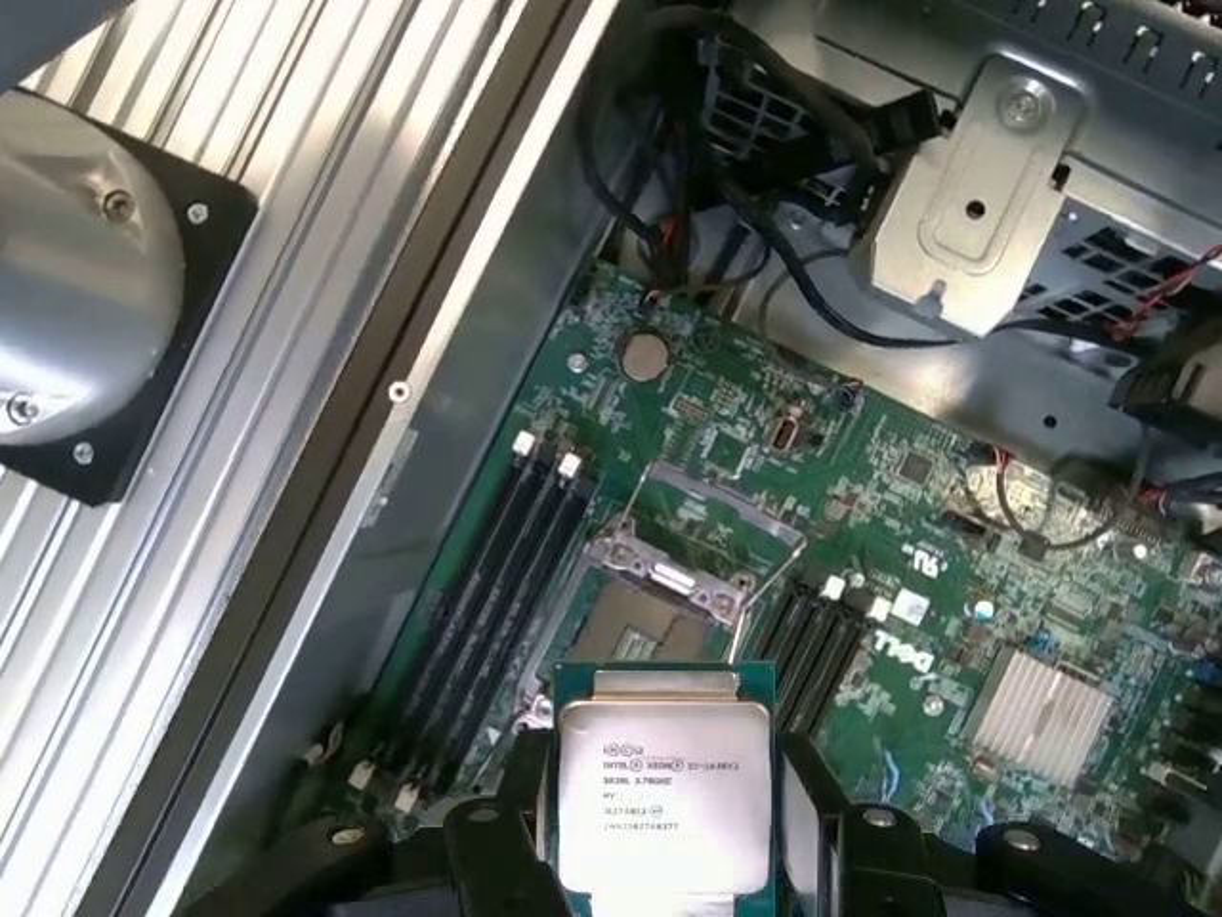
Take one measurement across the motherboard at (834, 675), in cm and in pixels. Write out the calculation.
True span ~ 30.8 cm
Edges: (454, 522), (1141, 799)
Apparent span = sqrt((1141 - 454)**2 + (799 - 522)**2) = 741 px
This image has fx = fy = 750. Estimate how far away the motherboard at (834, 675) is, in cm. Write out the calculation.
Distance = focal length * true span / apparent span = 750 * 30.8 / 741 = 31.2 cm
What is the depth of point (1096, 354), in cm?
32.7
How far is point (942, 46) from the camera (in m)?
0.237
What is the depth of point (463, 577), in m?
0.312
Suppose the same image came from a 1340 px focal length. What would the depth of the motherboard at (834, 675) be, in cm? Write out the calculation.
Distance = focal length * true span / apparent span = 1340 * 30.8 / 741 = 55.7 cm
